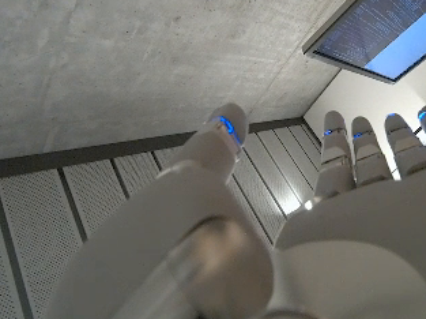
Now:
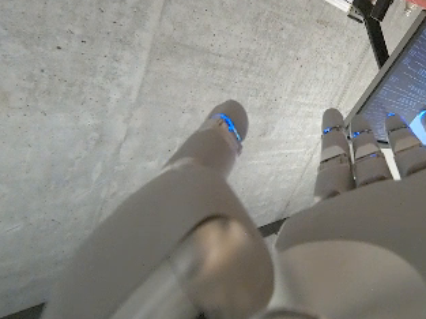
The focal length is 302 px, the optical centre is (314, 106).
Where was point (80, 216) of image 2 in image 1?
[25, 82]
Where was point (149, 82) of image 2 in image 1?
out of view
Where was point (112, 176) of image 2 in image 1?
[61, 47]
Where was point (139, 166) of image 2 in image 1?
[92, 43]
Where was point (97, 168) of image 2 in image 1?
[42, 34]
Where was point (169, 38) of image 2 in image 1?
out of view
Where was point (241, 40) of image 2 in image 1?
out of view
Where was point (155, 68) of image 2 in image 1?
out of view
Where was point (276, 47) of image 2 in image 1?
out of view
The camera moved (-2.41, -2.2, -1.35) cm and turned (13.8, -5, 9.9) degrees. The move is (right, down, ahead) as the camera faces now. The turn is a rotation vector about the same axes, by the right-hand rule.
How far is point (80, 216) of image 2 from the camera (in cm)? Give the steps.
Match in image 1: (25, 82)
Lens distortion: small, but non-square pixels can throw off triangulation
Depth ≈ 108.8 cm
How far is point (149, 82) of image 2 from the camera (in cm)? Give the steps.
Match in image 1: out of view, so can't triangulate
Depth ≈ 102.3 cm
